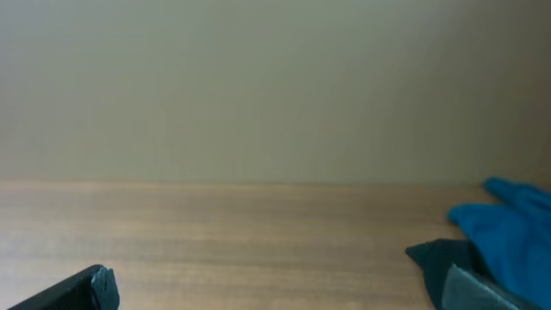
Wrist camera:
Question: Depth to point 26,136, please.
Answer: About 64.5 cm from the camera.

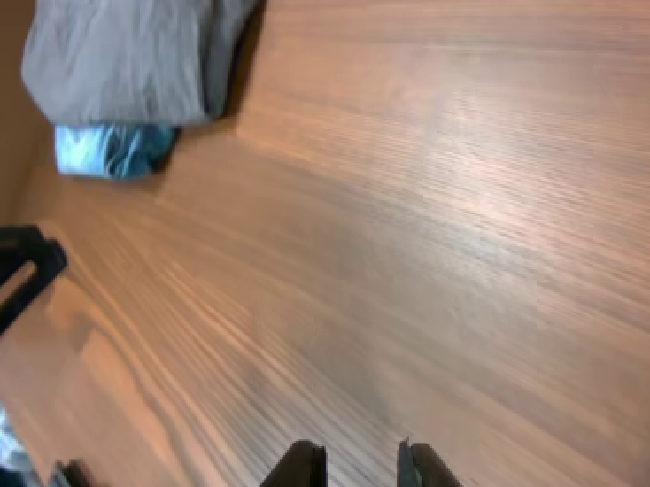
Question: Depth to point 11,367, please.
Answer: About 73.0 cm from the camera.

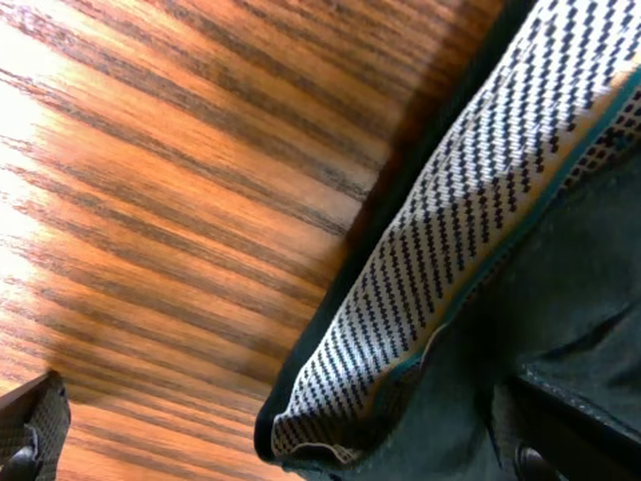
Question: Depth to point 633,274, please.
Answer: About 8.1 cm from the camera.

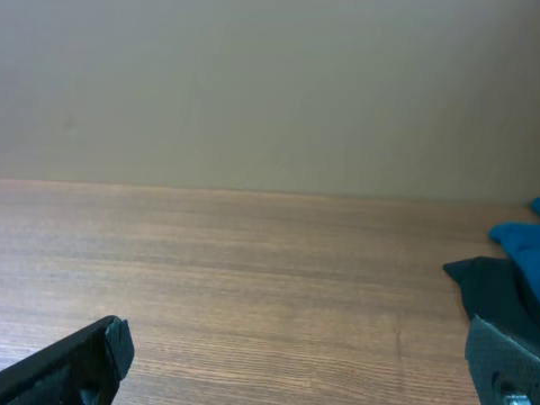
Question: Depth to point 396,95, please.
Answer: About 53.8 cm from the camera.

